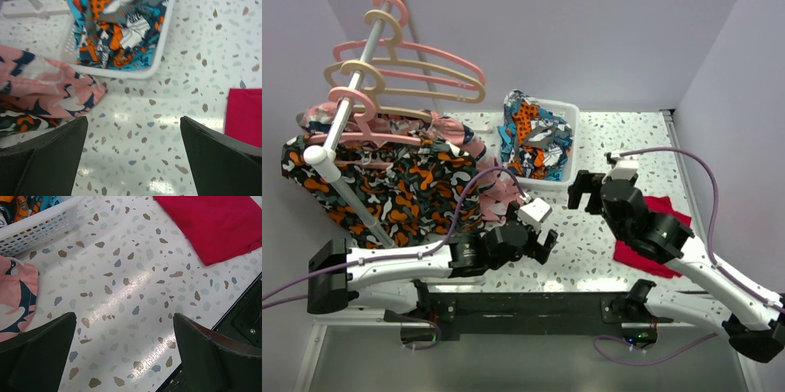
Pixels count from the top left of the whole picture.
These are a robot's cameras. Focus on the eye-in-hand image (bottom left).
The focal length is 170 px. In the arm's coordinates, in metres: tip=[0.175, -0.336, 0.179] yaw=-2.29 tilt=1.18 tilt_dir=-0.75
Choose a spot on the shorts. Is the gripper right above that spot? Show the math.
Shorts: pixel (10, 297)
Going straight down, the gripper lands at: (120, 333)
Offset right in the picture ≈ -0.183 m
Offset up in the picture ≈ 0.053 m
Picture right, in the arm's axes = (cos(yaw), sin(yaw)) = (cos(-2.29), sin(-2.29)) = (-0.659, -0.752)
Picture up, in the arm's axes = (-sin(yaw), cos(yaw)) = (0.752, -0.659)
Move = offset right × picture right + offset up × picture up = -0.183 × (-0.659, -0.752) + 0.053 × (0.752, -0.659) = (0.160, 0.103) m
Goal = tip + move = (0.175, -0.336) + (0.160, 0.103) = (0.335, -0.233) m
Distance to move = √(0.160² + 0.103²) = 0.190 m
Lined up (within 0.02 m)? 0.190 ≥ 0.02, so no
